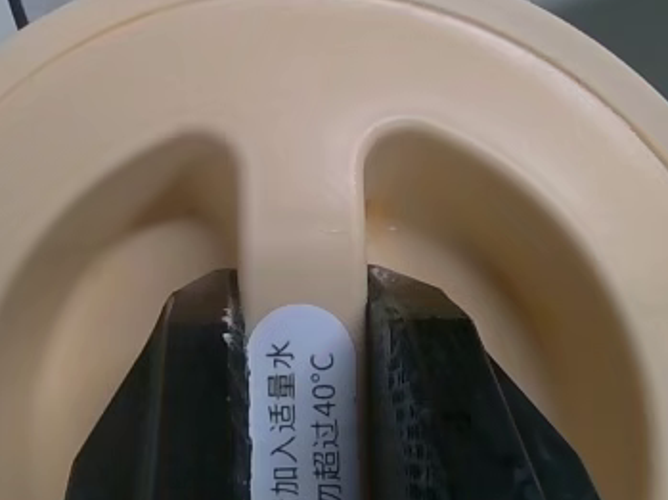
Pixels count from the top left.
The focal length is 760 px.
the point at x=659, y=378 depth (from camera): 3.9 inches
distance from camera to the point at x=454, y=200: 4.4 inches
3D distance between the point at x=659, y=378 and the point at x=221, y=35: 2.8 inches
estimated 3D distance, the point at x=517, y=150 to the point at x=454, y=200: 0.4 inches
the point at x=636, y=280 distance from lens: 4.1 inches
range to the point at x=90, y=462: 2.5 inches
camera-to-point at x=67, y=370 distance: 4.1 inches
